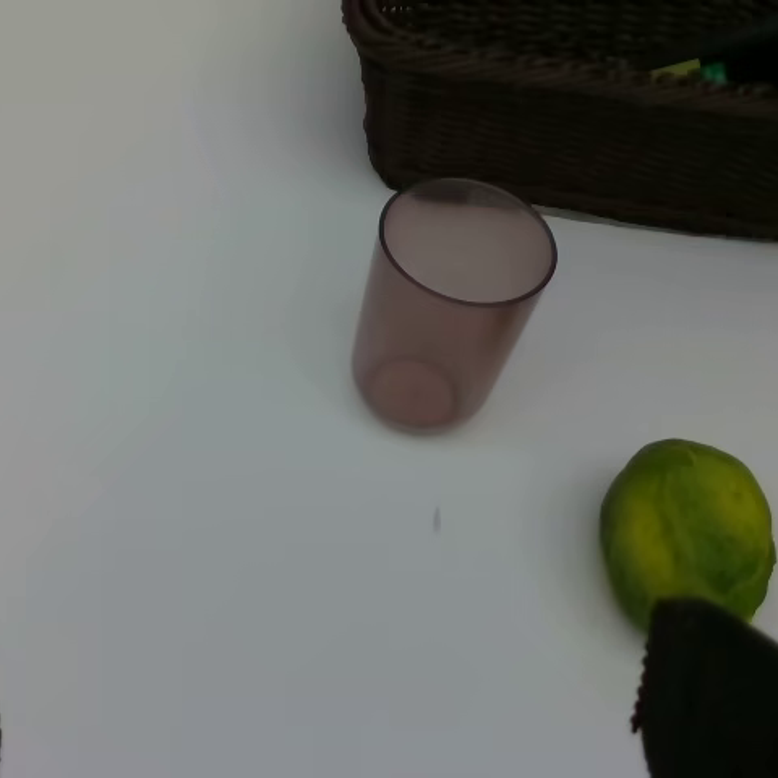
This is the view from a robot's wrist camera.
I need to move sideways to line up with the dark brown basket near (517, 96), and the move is ten centimetres to the right.
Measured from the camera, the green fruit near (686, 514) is thirty-six centimetres away.
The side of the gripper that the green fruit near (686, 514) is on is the right.
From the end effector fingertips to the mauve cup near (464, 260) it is thirty centimetres.
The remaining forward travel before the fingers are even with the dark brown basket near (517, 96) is thirty-seven centimetres.
